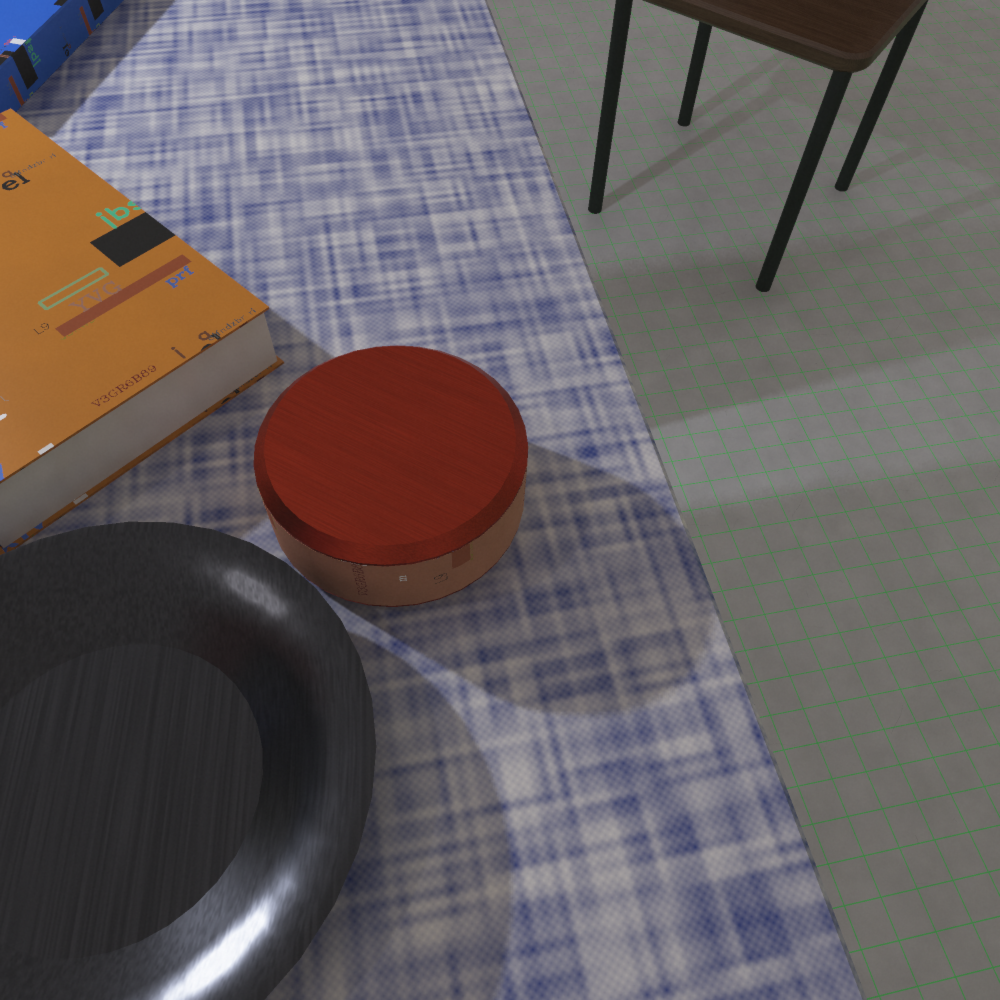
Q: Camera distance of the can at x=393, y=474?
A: 10.0 inches.
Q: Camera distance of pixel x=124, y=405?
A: 11.0 inches.
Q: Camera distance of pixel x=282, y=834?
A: 8.7 inches.
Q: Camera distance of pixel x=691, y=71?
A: 71.5 inches.
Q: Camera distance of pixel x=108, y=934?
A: 8.4 inches.
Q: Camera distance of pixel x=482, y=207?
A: 14.9 inches.
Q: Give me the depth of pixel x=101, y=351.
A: 11.3 inches.
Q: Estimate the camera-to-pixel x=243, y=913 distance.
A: 8.3 inches.
